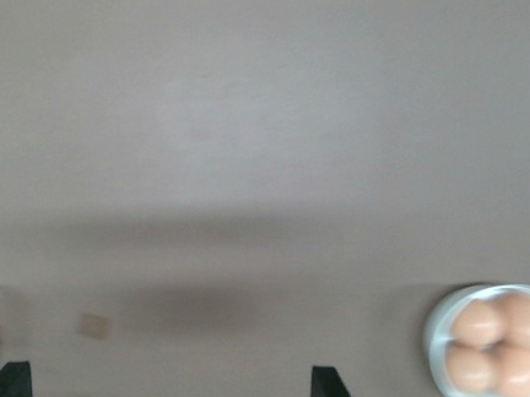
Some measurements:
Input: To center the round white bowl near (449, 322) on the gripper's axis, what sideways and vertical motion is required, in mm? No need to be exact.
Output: right 225; down 73
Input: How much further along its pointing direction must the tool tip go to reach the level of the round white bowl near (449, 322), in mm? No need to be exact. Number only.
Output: 239
